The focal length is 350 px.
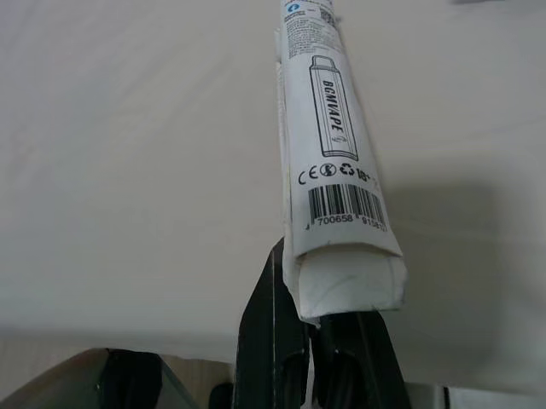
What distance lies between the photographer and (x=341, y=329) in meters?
0.06

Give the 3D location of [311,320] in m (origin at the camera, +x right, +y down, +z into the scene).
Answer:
(0.007, 0.023, 0.066)

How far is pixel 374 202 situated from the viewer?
7.6 cm

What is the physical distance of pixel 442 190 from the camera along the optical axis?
4.88 inches

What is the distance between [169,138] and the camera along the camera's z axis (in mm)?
189

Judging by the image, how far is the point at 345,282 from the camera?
0.214 feet

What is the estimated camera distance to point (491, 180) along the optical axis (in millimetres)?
120

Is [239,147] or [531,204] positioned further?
[239,147]

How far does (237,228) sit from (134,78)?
0.438ft

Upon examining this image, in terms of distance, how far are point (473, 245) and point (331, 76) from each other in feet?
0.24

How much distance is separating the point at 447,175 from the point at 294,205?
7.5cm

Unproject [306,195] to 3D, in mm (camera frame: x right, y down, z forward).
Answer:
(8, -1, 78)

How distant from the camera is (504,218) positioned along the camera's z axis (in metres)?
0.12

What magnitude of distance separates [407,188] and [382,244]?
6.7cm

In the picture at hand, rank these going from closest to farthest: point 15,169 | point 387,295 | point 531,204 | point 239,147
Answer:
point 387,295 → point 531,204 → point 239,147 → point 15,169

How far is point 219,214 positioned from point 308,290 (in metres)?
0.10

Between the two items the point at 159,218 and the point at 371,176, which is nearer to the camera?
the point at 371,176

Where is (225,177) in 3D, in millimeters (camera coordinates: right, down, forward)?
(-23, -11, 164)

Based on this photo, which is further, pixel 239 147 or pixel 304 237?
pixel 239 147

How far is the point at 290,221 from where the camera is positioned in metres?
0.08

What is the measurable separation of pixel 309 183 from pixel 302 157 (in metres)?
0.01

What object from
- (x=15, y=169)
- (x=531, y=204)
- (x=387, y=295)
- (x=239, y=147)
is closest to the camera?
(x=387, y=295)

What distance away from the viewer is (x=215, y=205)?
0.16m
